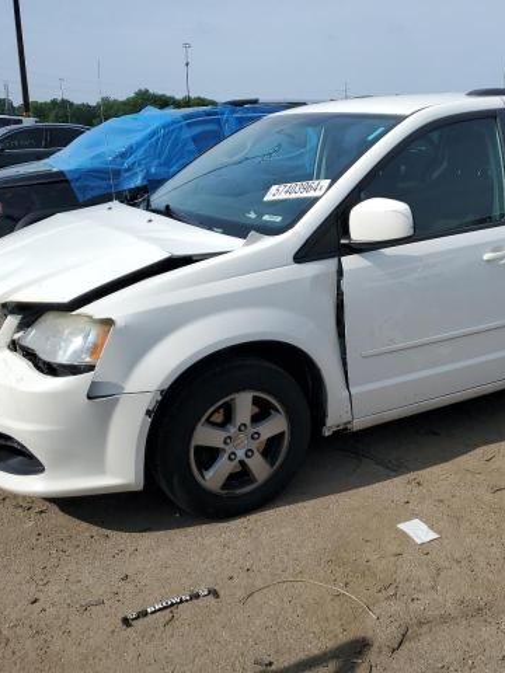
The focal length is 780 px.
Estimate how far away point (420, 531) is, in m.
3.41
